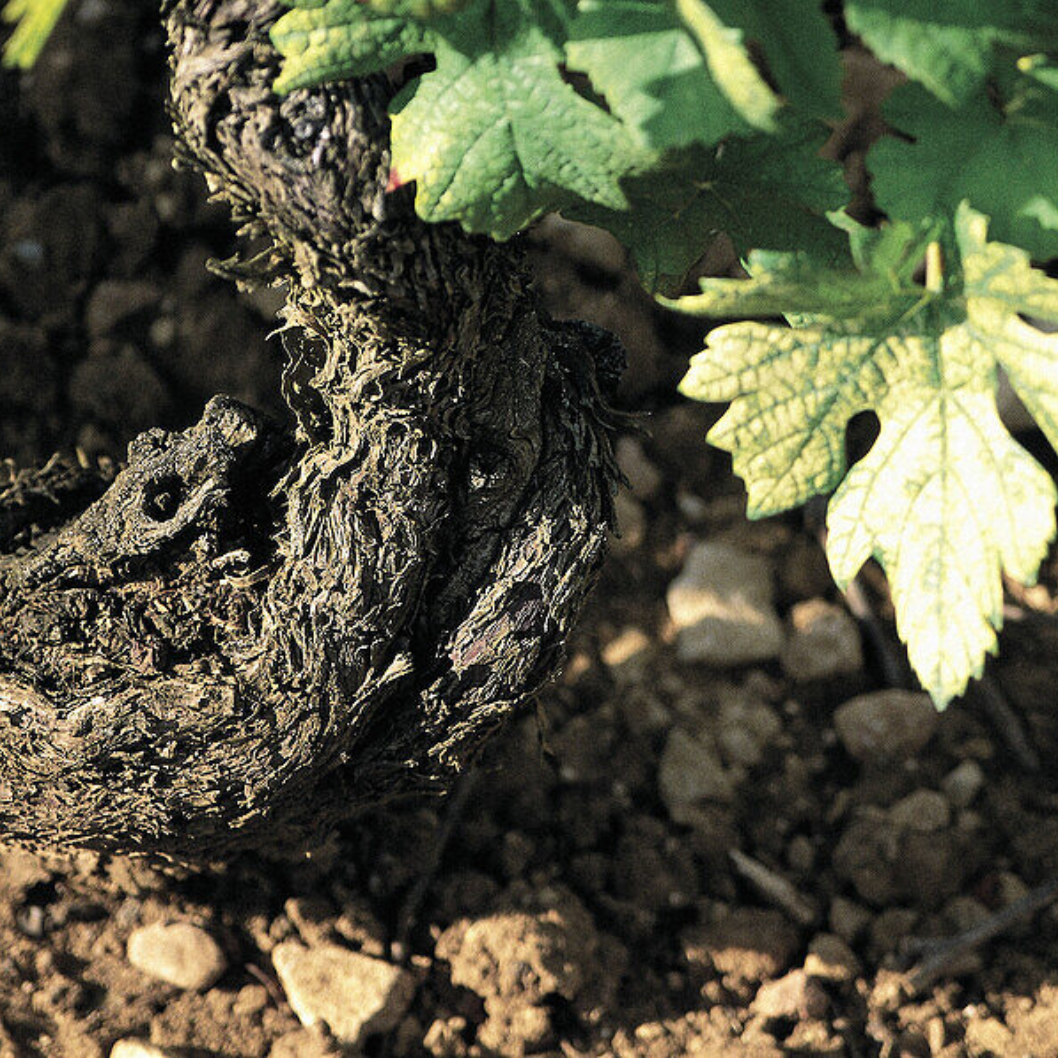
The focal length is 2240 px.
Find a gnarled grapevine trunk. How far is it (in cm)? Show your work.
Position in the image: (248, 521)
Edges: (38, 842), (436, 225)
Size in pixels = sqrt((436 - 38)^2 + (842 - 225)^2) = 734 px
True size: about 19.8 cm
Depth = focal length * true size / size in pixels = 2240 * 19.8 / 734 = 60.4 cm
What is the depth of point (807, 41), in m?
0.46
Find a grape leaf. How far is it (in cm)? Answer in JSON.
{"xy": [927, 426], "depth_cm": 54.1}
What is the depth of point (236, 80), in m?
0.52
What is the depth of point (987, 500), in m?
0.53
